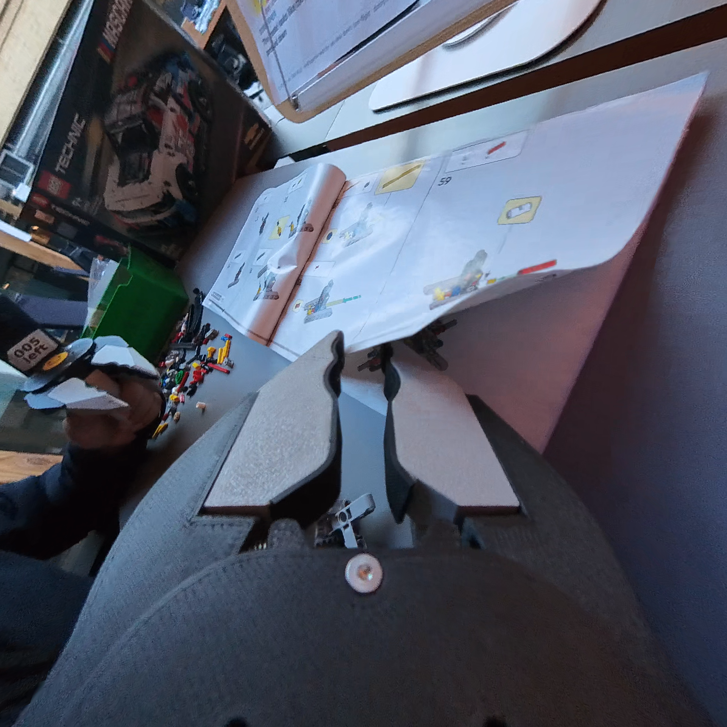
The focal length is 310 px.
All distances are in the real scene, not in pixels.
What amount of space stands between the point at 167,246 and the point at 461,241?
767mm

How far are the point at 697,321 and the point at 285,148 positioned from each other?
576mm

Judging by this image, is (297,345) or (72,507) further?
(72,507)

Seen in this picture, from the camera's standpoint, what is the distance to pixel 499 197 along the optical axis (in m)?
0.183

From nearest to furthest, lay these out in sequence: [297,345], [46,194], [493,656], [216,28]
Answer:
[493,656] → [297,345] → [46,194] → [216,28]

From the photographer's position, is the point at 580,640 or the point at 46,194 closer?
the point at 580,640

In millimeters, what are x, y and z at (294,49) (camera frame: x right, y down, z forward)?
(-58, -263, 256)

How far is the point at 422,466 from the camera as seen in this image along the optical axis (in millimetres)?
72

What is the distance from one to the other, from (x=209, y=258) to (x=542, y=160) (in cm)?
57.8

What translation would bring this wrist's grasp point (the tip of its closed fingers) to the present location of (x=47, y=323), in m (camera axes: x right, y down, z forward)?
(-1.107, -0.126, 0.916)

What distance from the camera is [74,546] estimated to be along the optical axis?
51.4cm

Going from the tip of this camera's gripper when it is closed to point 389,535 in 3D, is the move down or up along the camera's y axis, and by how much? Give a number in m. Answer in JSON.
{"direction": "down", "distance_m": 0.106}

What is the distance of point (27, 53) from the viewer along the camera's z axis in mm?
4386

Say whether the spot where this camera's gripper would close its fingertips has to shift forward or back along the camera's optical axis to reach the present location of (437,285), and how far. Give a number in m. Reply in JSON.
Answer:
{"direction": "forward", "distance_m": 0.039}

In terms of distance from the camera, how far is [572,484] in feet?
0.395

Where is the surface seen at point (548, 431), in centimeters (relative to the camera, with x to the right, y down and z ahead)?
(7.9, 2.9, 13.0)

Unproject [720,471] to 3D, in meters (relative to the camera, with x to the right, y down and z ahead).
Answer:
(0.114, 0.034, 0.097)

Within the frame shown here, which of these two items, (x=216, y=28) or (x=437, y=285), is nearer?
(x=437, y=285)

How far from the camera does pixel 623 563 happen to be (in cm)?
10.5

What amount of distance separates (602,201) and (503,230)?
0.147ft

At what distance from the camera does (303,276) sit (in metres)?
0.309

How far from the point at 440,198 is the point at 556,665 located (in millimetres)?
236

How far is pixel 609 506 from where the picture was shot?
0.365 ft

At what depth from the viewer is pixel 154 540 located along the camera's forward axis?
0.058m

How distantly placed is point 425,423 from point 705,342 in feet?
0.363

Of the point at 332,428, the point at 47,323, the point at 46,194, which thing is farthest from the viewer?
the point at 47,323

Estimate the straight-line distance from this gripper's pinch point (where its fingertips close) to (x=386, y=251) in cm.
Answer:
11.2
